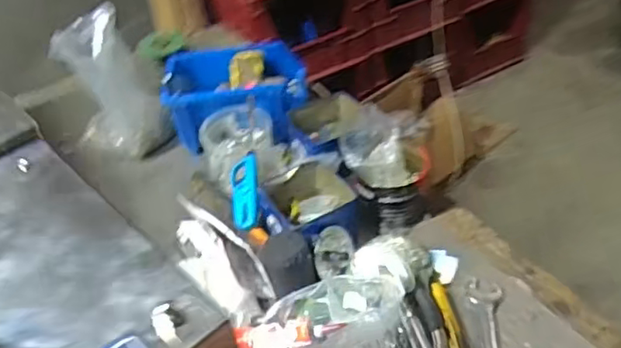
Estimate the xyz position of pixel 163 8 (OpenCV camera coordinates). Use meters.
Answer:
(-0.501, -0.565, 2.131)

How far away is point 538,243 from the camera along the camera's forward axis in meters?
2.104

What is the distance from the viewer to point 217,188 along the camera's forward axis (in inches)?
41.95

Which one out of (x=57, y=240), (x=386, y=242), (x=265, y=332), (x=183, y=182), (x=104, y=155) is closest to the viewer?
(x=57, y=240)

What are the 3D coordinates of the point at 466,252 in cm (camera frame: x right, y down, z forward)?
(23.2, 11.6, 89.5)

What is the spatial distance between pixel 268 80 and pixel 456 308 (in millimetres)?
568

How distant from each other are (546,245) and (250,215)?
1.492 m

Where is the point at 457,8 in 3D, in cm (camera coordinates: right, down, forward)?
(58.9, -66.4, 244.1)

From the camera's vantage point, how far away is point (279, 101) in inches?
42.42

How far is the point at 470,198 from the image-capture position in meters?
2.258

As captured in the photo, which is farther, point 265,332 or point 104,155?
point 104,155

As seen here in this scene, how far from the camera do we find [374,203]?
929mm

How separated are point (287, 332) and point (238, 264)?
134mm

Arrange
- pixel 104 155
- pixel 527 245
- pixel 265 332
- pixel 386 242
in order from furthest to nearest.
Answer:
pixel 527 245 > pixel 104 155 > pixel 386 242 > pixel 265 332

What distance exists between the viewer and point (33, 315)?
28.8 cm

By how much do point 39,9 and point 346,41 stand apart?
102.4 centimetres

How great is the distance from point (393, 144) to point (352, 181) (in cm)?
8.5

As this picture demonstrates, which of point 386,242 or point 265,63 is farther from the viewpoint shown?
point 265,63

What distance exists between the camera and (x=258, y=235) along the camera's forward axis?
0.898 m

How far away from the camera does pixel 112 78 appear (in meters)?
1.074

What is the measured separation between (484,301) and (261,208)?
1.137 ft

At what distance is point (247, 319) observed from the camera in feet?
2.686

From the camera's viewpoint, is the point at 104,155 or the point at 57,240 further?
the point at 104,155
